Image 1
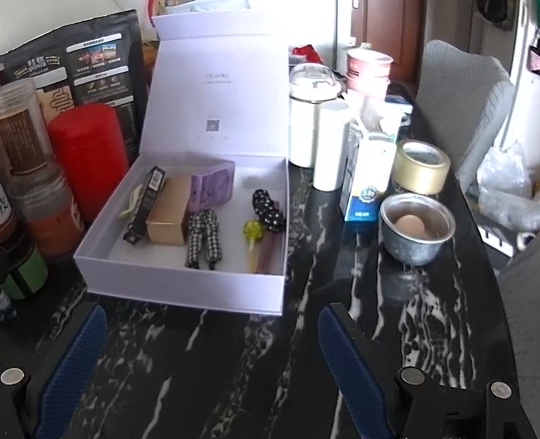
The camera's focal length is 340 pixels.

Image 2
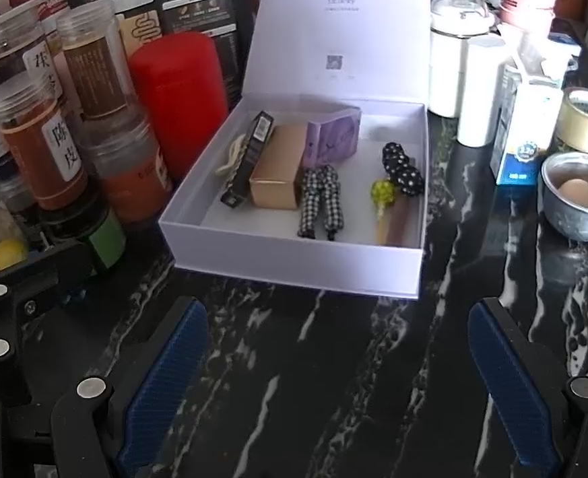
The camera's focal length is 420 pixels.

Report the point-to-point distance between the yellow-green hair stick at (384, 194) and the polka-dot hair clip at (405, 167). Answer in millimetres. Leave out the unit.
33
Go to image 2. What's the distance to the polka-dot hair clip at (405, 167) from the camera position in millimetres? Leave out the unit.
373
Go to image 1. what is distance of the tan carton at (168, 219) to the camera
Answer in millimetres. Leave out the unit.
388
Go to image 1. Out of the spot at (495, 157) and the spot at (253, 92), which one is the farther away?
spot at (495, 157)
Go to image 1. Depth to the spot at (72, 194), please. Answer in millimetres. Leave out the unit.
370
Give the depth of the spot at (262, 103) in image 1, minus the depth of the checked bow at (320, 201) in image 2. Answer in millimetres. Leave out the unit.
80
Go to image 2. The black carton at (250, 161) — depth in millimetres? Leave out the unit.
415
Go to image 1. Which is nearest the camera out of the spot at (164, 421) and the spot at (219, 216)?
spot at (164, 421)
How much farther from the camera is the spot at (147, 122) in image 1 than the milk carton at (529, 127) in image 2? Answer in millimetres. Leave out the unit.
133
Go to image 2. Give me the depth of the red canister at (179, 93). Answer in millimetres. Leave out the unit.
394
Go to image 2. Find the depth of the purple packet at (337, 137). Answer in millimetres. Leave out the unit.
419
